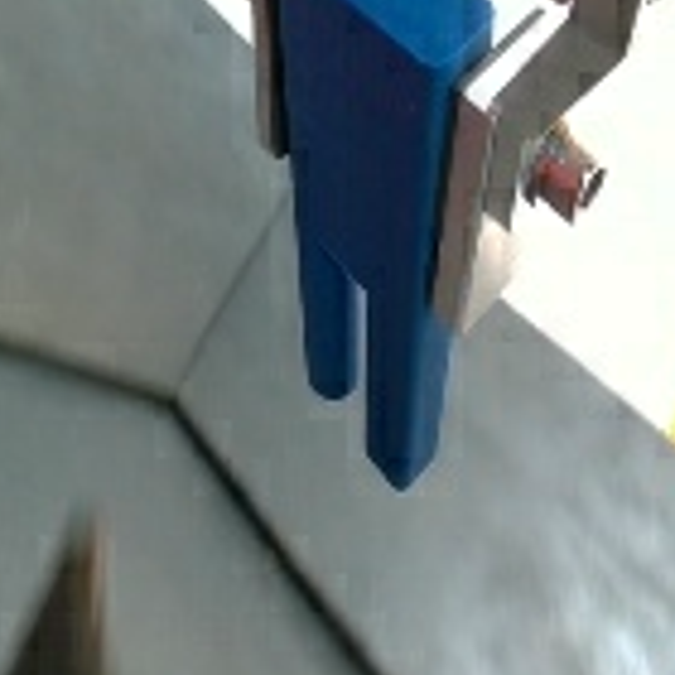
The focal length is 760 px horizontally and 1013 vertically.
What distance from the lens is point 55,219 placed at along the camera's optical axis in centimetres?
36.5

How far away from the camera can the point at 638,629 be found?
0.341 metres

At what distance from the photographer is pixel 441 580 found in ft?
1.159

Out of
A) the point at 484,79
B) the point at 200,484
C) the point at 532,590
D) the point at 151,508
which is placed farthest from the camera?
the point at 200,484

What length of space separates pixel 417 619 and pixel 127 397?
175 millimetres

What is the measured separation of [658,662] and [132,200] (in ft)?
1.021

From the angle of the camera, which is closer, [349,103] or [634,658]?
[349,103]

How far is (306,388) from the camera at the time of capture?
0.425 metres

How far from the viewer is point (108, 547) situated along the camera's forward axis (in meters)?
0.281

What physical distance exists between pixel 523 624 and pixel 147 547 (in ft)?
0.554

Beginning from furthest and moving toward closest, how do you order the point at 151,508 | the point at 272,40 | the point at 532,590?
the point at 532,590, the point at 151,508, the point at 272,40

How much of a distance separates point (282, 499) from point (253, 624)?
0.076m

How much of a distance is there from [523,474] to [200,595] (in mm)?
178

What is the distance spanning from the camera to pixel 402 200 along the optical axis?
0.403ft

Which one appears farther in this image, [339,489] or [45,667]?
[339,489]

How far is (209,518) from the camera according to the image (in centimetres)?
35.8

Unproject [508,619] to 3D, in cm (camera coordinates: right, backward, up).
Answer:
(7.8, -34.2, -9.6)

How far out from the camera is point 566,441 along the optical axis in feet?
1.329

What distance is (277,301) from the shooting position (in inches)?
18.43

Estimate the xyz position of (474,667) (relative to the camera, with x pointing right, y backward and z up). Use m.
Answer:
(0.060, -0.328, -0.108)

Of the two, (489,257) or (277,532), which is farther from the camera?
(277,532)

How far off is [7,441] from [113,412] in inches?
3.49

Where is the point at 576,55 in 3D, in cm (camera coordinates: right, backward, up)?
(3.3, -10.3, 2.9)
